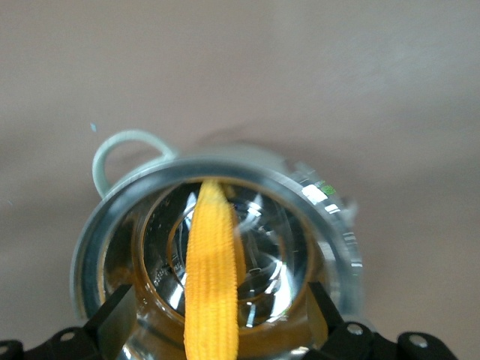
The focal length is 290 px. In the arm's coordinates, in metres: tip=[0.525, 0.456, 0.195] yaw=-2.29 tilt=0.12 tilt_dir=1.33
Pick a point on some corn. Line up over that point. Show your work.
Corn: at (214, 278)
Going straight down, the gripper lands at: (245, 212)
Offset right in the picture ≈ -0.017 m
Offset up in the picture ≈ -0.027 m
Picture right, in the arm's axes = (cos(yaw), sin(yaw)) = (cos(-2.29), sin(-2.29)) = (-0.659, -0.752)
Picture up, in the arm's axes = (-sin(yaw), cos(yaw)) = (0.752, -0.659)
Move = offset right × picture right + offset up × picture up = -0.017 × (-0.659, -0.752) + (-0.027) × (0.752, -0.659) = (-0.009, 0.031) m
New position = tip + move = (0.525, 0.456) + (-0.009, 0.031) = (0.516, 0.487) m
Length of the move = √((-0.009)² + 0.031²) = 0.032 m
Lined up to begin with (within 0.02 m)? 0.032 ≥ 0.02, so no
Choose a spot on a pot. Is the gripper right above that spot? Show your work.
Pot: at (97, 232)
Going straight down, the gripper lands at: (245, 212)
Offset right in the picture ≈ -0.109 m
Offset up in the picture ≈ 0.008 m, after correcting for the viewing angle (in raw pixels, the point is below the landing spot)
Picture right, in the arm's axes = (cos(yaw), sin(yaw)) = (cos(-2.29), sin(-2.29)) = (-0.659, -0.752)
Picture up, in the arm's axes = (-sin(yaw), cos(yaw)) = (0.752, -0.659)
Move = offset right × picture right + offset up × picture up = -0.109 × (-0.659, -0.752) + 0.008 × (0.752, -0.659) = (0.078, 0.077) m
New position = tip + move = (0.525, 0.456) + (0.078, 0.077) = (0.603, 0.533) m
Length of the move = √(0.078² + 0.077²) = 0.110 m
Lined up (within 0.02 m)? 0.110 ≥ 0.02, so no
